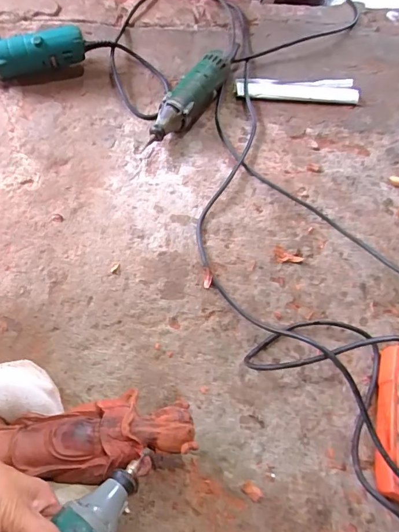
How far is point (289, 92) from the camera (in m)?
0.672
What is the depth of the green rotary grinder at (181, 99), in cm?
62.9
